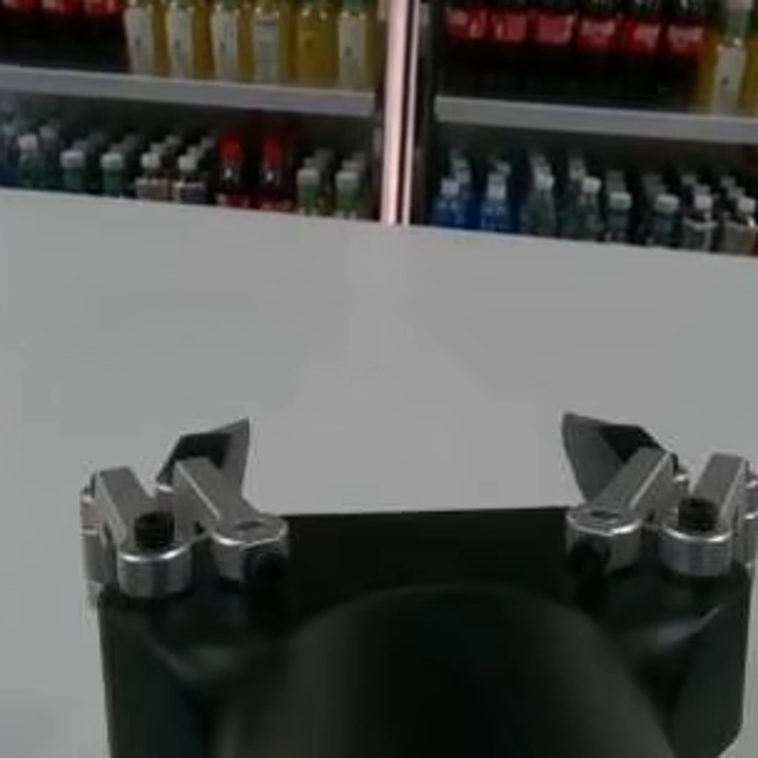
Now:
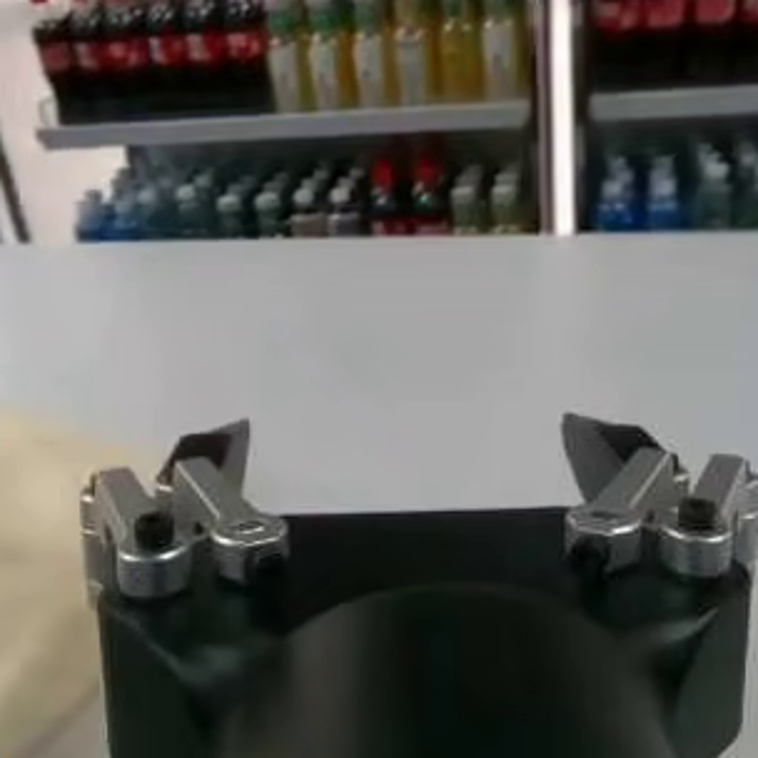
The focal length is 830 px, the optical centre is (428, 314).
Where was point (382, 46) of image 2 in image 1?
[240, 21]
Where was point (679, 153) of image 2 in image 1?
[516, 162]
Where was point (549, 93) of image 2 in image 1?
[394, 89]
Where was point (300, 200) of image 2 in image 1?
[147, 164]
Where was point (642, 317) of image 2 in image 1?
[377, 297]
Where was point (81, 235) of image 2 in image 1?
out of view
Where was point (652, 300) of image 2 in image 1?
[392, 283]
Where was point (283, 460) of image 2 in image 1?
[12, 389]
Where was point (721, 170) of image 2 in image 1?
[549, 182]
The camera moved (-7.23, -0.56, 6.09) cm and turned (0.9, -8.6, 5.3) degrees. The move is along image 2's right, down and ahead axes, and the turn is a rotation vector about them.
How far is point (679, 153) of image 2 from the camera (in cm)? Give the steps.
In image 1: (516, 162)
Lens distortion: small
With the camera's turn undone = (516, 162) rotated by (-0.9, 8.6, -5.3) degrees = (630, 158)
Shift in x = 630 − 679 = -49 px
Pixels from centre = 630 − 428 = 202 px
Depth = (focal length × move right − pixels from centre × move ahead) ÷ shift = (830 × (-7.23) − 202 × 6.09) ÷ (-49) = (-6000.9 − 1230.18) ÷ (-49) = -7231.08 ÷ (-49) = 147.6 cm
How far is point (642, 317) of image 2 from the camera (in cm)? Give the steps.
In image 1: (377, 297)
Lens distortion: small
With the camera's turn undone = (377, 297) rotated by (-0.9, 8.6, -5.3) degrees = (501, 309)
Shift in x = 501 − 642 = -141 px
Pixels from centre = 501 − 428 = 73 px
Depth = (focal length × move right − pixels from centre × move ahead) ÷ shift = (830 × (-7.23) − 73 × 6.09) ÷ (-141) = (-6000.9 − 444.57) ÷ (-141) = -6445.47 ÷ (-141) = 45.7 cm
